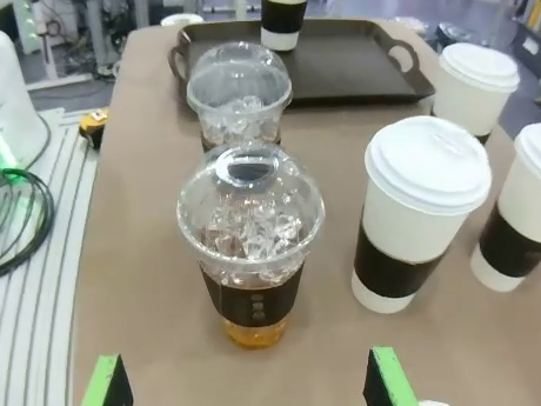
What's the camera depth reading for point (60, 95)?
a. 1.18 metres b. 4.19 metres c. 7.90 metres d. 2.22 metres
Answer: d.
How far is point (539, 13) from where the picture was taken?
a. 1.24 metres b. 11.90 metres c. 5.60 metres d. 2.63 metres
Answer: d.
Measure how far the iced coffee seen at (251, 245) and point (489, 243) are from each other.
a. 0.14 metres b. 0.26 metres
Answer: b.
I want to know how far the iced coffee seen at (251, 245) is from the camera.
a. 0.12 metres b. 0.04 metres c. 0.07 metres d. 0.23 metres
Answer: d.
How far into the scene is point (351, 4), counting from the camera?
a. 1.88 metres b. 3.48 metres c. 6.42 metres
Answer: b.
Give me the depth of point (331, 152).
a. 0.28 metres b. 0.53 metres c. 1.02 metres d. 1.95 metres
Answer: b.
